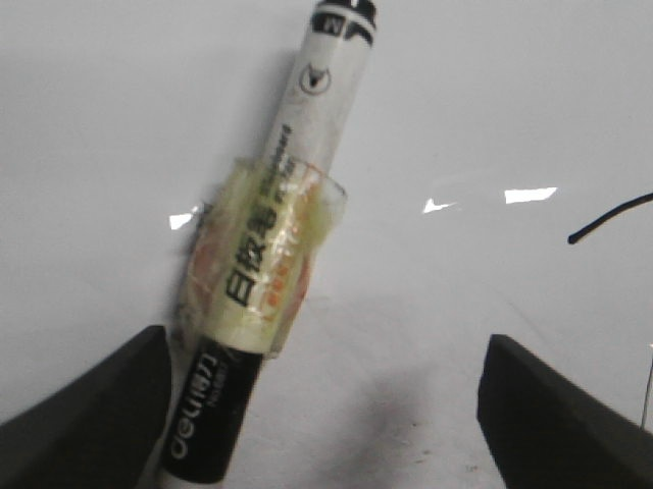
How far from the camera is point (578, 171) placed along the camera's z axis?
0.164 meters

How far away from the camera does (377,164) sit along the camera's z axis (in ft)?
0.458

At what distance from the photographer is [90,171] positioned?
114mm

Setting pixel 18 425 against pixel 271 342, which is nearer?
pixel 18 425

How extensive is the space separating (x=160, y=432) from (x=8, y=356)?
0.038 metres

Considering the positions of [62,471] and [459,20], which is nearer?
[62,471]

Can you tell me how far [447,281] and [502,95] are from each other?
5.8 centimetres

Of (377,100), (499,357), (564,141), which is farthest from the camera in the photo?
(564,141)

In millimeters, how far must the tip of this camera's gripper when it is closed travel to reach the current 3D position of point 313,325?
22

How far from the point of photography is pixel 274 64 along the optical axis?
0.414 ft

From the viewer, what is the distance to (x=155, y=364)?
0.104 meters

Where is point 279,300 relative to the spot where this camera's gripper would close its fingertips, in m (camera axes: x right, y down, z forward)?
(-0.010, -0.017, -0.011)

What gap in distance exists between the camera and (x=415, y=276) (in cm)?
14.8

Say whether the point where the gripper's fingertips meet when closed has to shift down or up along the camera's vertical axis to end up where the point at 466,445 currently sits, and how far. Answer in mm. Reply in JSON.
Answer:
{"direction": "down", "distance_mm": 37}

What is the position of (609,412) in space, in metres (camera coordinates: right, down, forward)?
(0.047, 0.031, 0.084)

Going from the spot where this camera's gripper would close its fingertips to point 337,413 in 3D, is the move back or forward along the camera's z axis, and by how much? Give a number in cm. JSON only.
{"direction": "forward", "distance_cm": 2.7}

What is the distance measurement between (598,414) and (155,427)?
8.4cm

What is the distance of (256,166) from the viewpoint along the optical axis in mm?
111

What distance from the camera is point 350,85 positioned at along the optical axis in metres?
0.107

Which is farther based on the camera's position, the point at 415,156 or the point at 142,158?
the point at 415,156

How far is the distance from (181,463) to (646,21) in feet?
0.619

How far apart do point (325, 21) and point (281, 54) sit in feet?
0.084

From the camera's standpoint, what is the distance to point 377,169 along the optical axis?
5.50 inches

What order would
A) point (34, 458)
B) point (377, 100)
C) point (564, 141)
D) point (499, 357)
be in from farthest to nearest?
1. point (564, 141)
2. point (377, 100)
3. point (499, 357)
4. point (34, 458)

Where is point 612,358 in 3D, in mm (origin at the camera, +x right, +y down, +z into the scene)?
(100, 47, 178)

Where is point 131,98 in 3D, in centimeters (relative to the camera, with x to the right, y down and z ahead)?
(-4.5, -2.9, 11.6)

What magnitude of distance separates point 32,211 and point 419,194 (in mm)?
98
